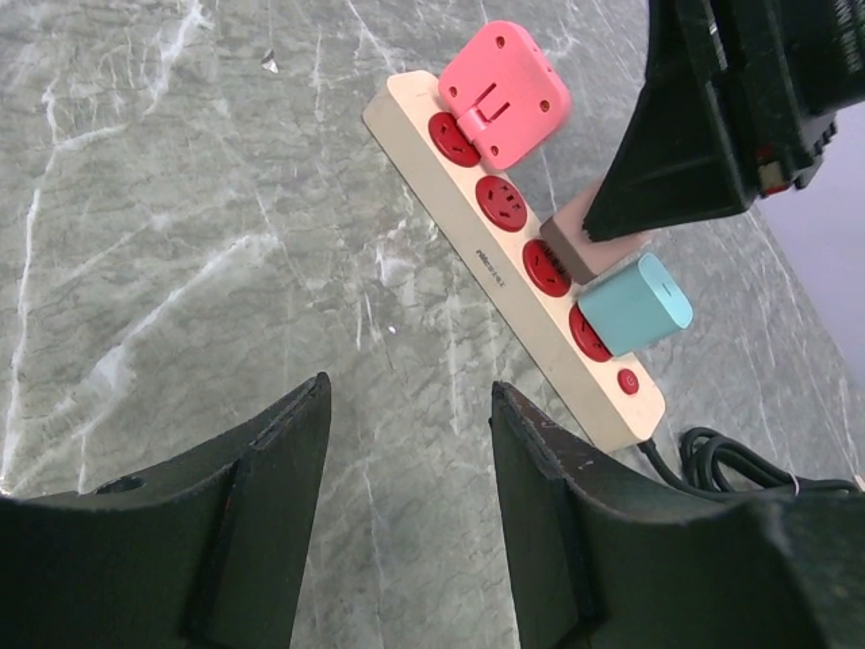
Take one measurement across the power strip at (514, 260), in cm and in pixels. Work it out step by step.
Actual span ≈ 24.2 cm
Edges: (386, 80), (643, 440)
Span in the image = √((643 - 386)² + (440 - 80)²) = 442 px
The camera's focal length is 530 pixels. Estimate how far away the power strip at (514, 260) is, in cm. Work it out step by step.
Depth = focal length × actual span / span in the image = 530 × 24.2 / 442 = 29.0 cm
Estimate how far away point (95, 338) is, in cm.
18.6
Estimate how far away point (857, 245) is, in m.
0.60
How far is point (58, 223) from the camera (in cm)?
19.4
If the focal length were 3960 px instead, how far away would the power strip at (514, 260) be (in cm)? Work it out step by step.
Depth = focal length × actual span / span in the image = 3960 × 24.2 / 442 = 216.8 cm
